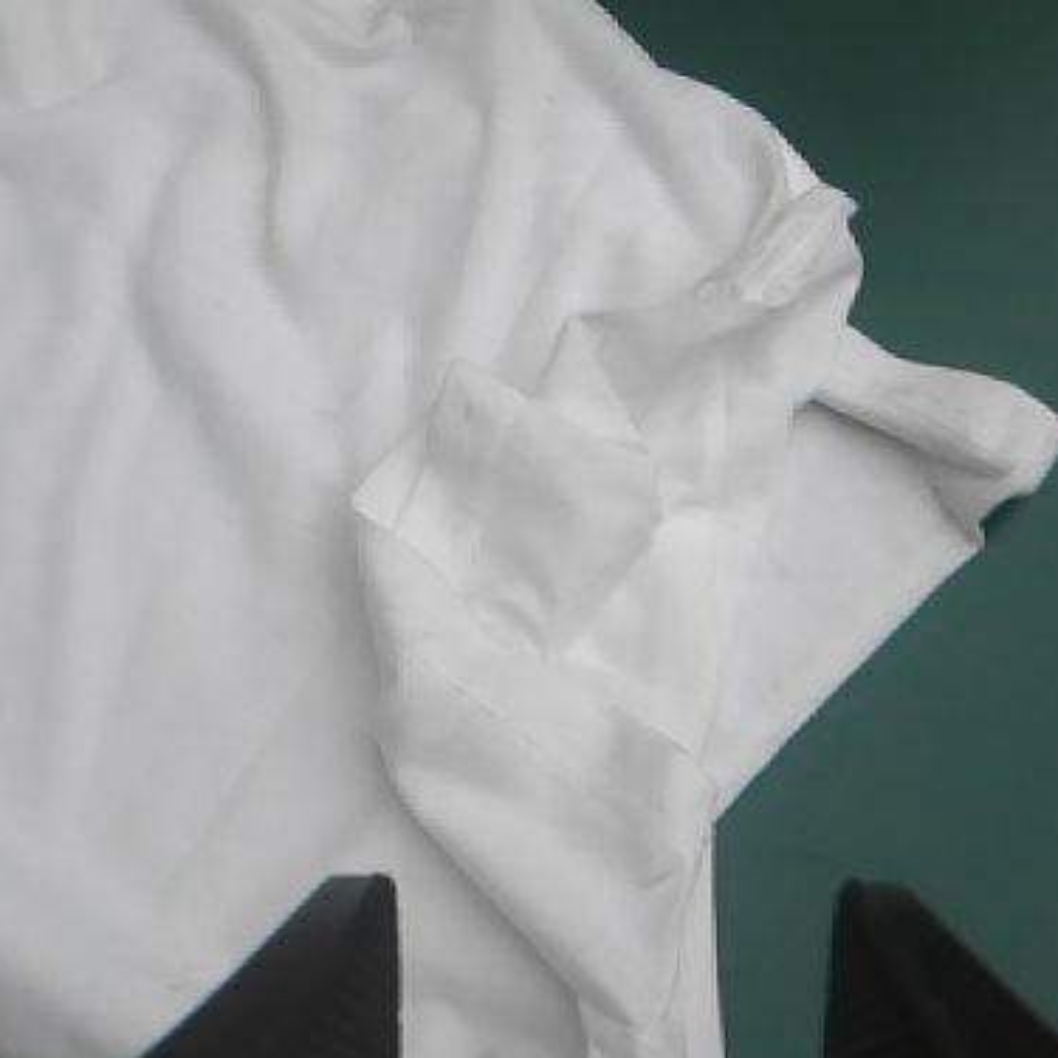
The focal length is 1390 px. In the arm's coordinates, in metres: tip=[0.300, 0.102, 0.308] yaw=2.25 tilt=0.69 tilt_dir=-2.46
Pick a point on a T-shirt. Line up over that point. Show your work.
T-shirt: pixel (294, 444)
Going straight down, the gripper lands at: (591, 1047)
Offset right in the picture ≈ -0.083 m
Offset up in the picture ≈ 0.155 m
Picture right, in the arm's axes = (cos(yaw), sin(yaw)) = (cos(2.25), sin(2.25)) = (-0.628, 0.778)
Picture up, in the arm's axes = (-sin(yaw), cos(yaw)) = (-0.778, -0.628)
Move = offset right · picture right + offset up · picture up = -0.083 · (-0.628, 0.778) + 0.155 · (-0.778, -0.628) = (-0.068, -0.162) m
New position = tip + move = (0.300, 0.102) + (-0.068, -0.162) = (0.232, -0.060) m
Length of the move = √((-0.068)² + (-0.162)²) = 0.176 m
Lined up already (within 0.02 m)? 0.176 ≥ 0.02, so no
